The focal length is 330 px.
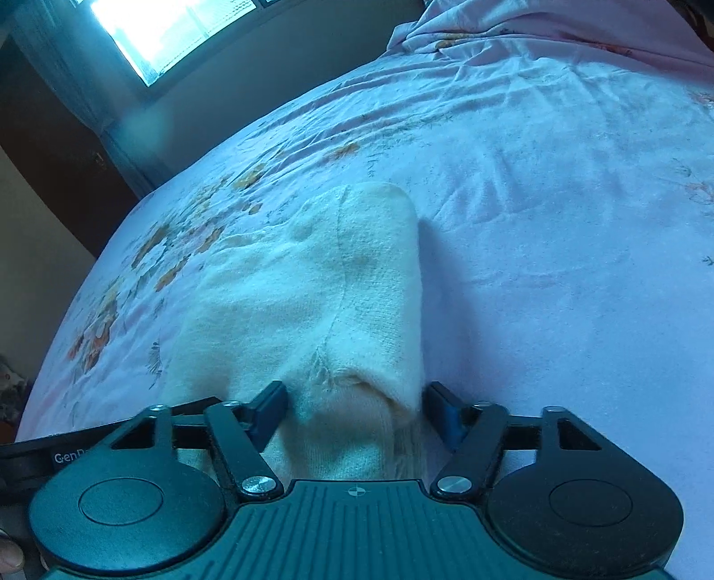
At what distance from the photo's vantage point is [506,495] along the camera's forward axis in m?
0.050

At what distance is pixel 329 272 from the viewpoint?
0.627ft

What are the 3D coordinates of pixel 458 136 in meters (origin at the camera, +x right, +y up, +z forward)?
(0.097, 0.164, 0.277)

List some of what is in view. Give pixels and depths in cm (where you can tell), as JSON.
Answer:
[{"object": "folded sleeve cuff", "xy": [357, 388], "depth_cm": 13.1}, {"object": "bright window", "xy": [169, 31]}, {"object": "garment", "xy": [321, 290], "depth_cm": 18.4}]

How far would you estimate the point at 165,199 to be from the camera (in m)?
0.846

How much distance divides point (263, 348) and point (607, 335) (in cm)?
17.6

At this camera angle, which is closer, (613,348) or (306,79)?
(613,348)

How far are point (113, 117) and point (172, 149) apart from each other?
46.9 centimetres

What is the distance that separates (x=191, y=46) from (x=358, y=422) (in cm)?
216.7

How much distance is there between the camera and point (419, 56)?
0.621 m

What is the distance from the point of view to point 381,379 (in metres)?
0.127

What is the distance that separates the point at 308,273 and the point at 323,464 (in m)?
0.116

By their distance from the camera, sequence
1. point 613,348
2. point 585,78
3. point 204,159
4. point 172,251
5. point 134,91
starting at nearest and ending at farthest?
point 613,348
point 585,78
point 172,251
point 204,159
point 134,91

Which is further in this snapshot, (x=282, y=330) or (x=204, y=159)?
(x=204, y=159)

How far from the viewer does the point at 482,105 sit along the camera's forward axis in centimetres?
30.3

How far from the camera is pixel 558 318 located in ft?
0.461

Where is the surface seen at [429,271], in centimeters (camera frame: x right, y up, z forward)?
(4.3, 2.2, 19.6)

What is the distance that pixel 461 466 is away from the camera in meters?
0.063
